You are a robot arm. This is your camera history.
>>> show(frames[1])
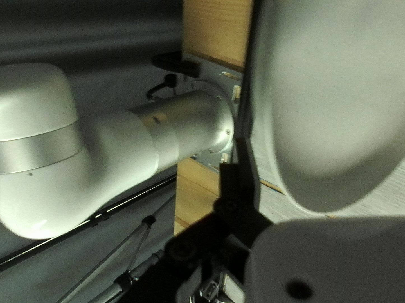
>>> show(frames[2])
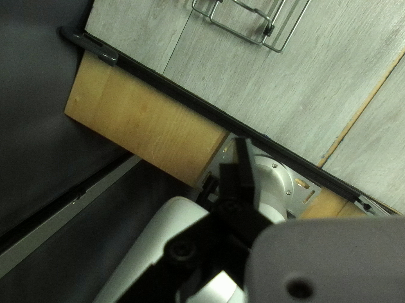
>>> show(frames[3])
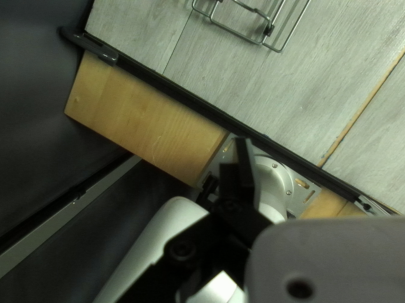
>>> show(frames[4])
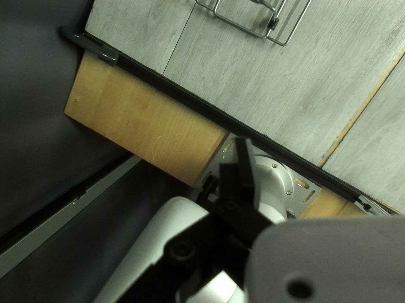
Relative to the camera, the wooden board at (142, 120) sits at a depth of 22.0 inches.
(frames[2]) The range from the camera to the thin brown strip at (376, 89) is 17.9 inches.
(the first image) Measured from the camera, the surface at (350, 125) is 10.3 inches away.
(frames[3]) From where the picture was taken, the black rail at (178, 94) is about 20.3 inches away.
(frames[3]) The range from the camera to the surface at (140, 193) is 32.9 inches.
